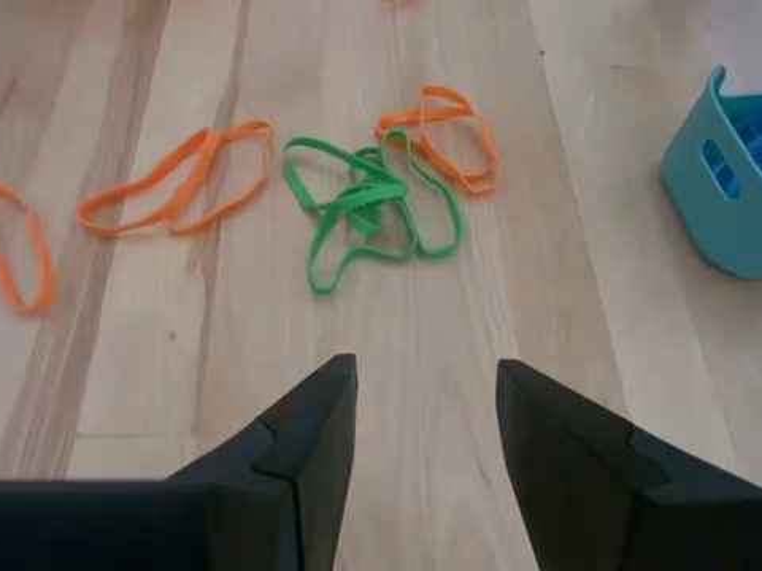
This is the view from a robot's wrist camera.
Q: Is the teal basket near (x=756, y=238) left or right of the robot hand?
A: right
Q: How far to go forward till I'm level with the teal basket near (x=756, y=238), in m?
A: 0.133 m
